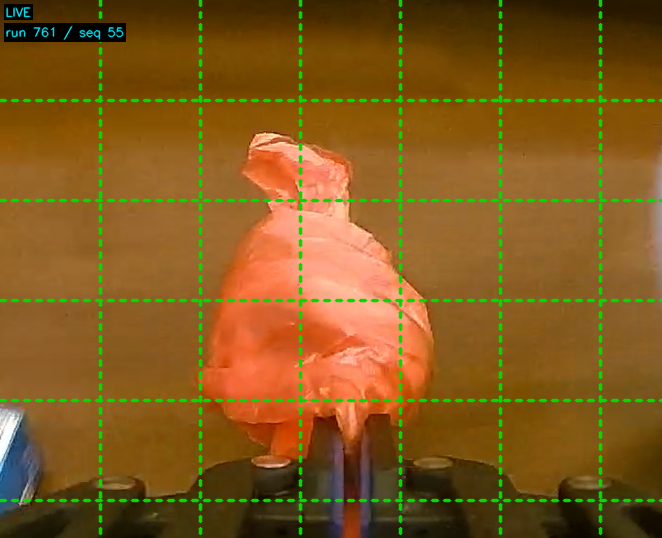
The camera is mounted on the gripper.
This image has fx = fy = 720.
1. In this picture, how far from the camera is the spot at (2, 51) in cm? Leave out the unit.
57.3
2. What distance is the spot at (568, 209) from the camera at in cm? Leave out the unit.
51.2
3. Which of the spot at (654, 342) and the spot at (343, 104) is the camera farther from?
spot at (343, 104)
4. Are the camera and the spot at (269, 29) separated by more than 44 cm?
Yes
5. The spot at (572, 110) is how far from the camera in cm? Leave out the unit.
62.0
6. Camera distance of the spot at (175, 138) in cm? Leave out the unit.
51.0
